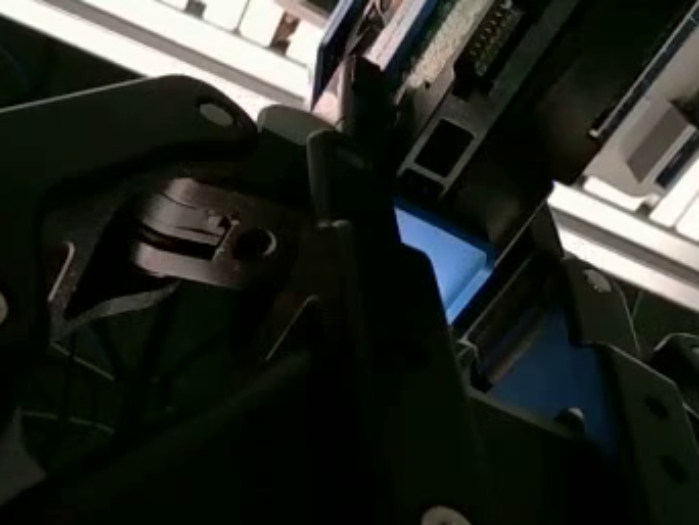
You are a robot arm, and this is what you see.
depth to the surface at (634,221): 40.9 cm
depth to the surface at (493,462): 8.7 cm
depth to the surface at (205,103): 11.1 cm
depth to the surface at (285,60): 36.5 cm
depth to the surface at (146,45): 36.3 cm
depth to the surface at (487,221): 13.7 cm
